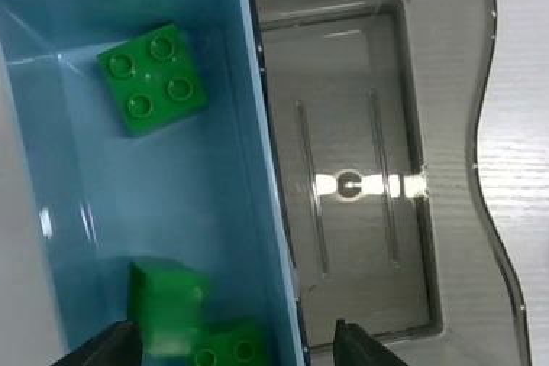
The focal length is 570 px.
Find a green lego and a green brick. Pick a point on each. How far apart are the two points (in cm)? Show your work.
Green lego: pixel (157, 87), depth ≈ 21.2 cm
Green brick: pixel (165, 290), depth ≈ 20.0 cm
Gap in the image plane ≈ 7.6 cm
Depth gap = 21.2 - 20.0 = 1.2 cm
Distance = sqrt(gap in the image plane^2 + depth gap^2) = sqrt(7.6^2 + 1.2^2) = 7.7 cm
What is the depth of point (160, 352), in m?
0.208
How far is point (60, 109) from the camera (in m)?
0.214
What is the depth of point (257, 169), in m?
0.194
